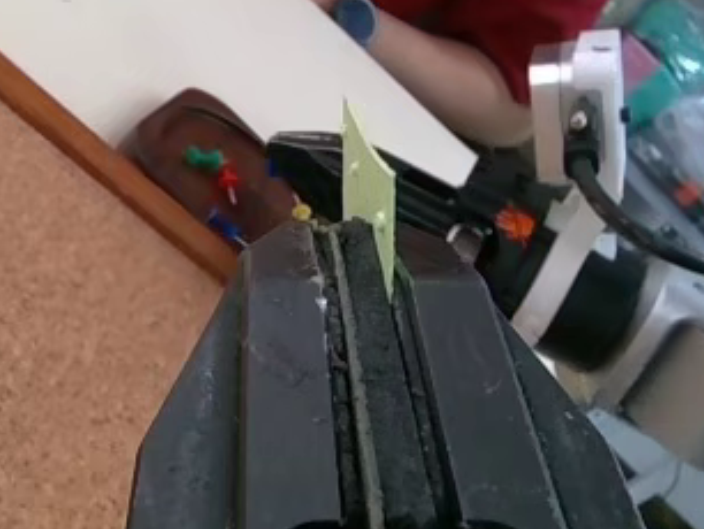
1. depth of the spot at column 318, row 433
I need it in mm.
66
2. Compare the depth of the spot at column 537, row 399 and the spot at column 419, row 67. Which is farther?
spot at column 419, row 67
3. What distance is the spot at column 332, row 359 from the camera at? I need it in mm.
69
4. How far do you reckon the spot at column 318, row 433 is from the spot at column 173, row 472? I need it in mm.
11
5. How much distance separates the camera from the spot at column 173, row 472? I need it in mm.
66
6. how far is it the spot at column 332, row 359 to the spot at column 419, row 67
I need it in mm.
729
